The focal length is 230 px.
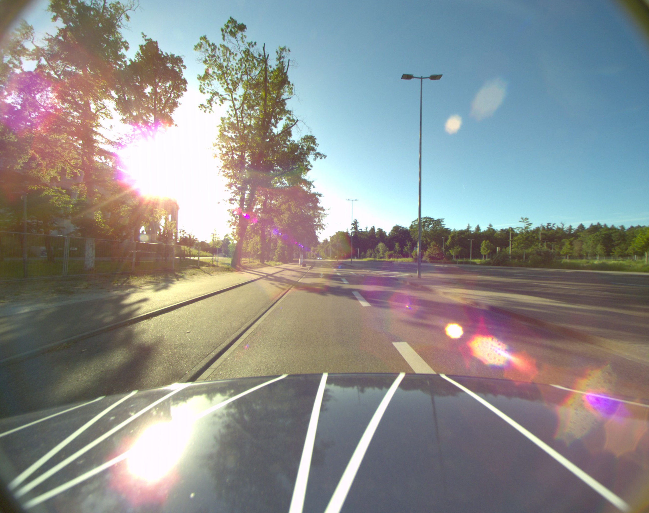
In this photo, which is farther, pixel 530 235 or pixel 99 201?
pixel 530 235

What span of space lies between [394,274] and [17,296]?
19.2m

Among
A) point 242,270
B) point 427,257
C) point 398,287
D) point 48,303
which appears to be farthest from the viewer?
point 427,257

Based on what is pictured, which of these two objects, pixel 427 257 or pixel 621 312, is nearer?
pixel 621 312

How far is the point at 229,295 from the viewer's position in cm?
919

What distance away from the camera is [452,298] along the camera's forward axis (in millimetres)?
7864

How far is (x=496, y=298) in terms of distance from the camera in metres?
7.59

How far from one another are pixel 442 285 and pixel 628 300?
5627mm

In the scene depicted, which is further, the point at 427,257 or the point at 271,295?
the point at 427,257

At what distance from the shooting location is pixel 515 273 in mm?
18352

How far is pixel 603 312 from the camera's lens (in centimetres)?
623

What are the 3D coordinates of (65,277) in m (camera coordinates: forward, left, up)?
(12.10, 13.84, -0.95)

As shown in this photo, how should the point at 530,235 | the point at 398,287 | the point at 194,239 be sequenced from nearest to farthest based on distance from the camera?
the point at 398,287
the point at 530,235
the point at 194,239

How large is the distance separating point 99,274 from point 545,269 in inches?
1379

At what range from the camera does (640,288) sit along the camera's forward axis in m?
10.0

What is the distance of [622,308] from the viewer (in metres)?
6.58

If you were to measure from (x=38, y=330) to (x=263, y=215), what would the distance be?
93.2 ft

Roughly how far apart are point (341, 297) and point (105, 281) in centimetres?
1120

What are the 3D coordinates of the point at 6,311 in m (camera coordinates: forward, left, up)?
(5.59, 7.84, -1.30)

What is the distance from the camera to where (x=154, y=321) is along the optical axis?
5.63 m

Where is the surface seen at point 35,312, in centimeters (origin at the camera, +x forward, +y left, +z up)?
(570, 727, -133)

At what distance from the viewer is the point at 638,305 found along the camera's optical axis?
272 inches

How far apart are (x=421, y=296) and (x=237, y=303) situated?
698cm
